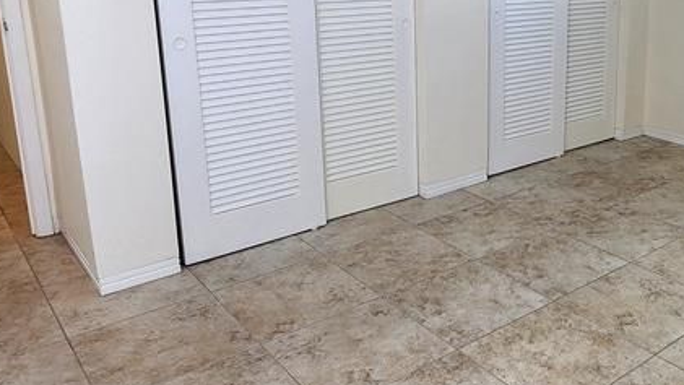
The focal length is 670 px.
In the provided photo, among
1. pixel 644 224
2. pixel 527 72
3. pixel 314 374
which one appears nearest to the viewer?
pixel 314 374

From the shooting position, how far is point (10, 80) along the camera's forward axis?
327 cm

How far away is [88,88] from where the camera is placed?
2.66 metres

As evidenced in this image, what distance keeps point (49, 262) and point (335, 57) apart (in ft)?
4.65

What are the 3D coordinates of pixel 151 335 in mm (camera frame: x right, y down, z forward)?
(-582, 457, 2587)

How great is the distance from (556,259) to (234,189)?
1.38m

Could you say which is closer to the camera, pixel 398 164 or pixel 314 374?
pixel 314 374

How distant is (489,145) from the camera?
11.9ft

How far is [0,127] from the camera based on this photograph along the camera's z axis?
4.83 metres

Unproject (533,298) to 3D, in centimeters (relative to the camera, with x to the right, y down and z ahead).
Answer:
(74, 40, 251)

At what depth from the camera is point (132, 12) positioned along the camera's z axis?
2627mm

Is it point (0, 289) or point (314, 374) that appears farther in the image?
point (0, 289)

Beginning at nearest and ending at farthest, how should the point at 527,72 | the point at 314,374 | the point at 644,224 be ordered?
the point at 314,374 → the point at 644,224 → the point at 527,72

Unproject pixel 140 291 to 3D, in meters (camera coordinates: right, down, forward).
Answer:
(-0.70, 0.35, 2.89)

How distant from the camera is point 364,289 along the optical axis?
2712 millimetres

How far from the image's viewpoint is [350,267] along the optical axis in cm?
290

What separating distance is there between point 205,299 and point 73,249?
0.79 meters

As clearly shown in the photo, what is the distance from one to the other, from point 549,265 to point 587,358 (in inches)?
25.2

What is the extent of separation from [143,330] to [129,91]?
85 cm

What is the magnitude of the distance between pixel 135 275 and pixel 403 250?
3.37 ft

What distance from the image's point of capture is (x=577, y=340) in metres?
2.23

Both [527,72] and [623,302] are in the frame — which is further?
[527,72]

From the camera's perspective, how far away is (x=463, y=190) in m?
3.57
